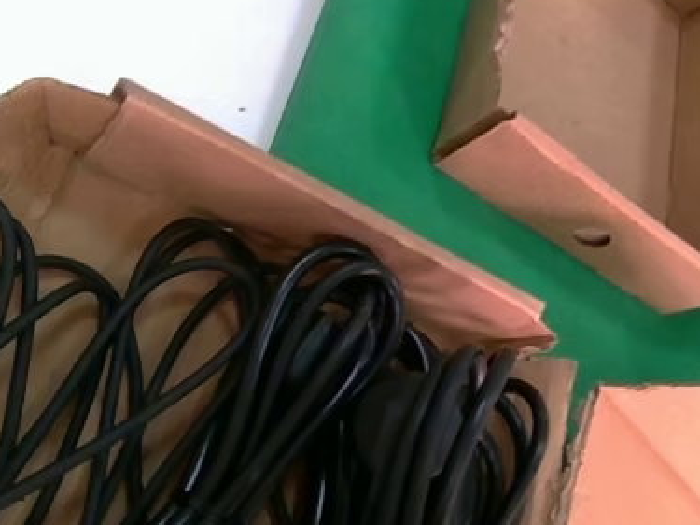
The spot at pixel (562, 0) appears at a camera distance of 43 cm.
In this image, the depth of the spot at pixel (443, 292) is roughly 28 cm.
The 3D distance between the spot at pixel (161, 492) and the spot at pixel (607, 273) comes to 25 cm.
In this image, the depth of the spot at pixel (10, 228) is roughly 22 cm.
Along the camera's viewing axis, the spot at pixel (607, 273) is 37 cm out.
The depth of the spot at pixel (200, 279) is 27 cm.
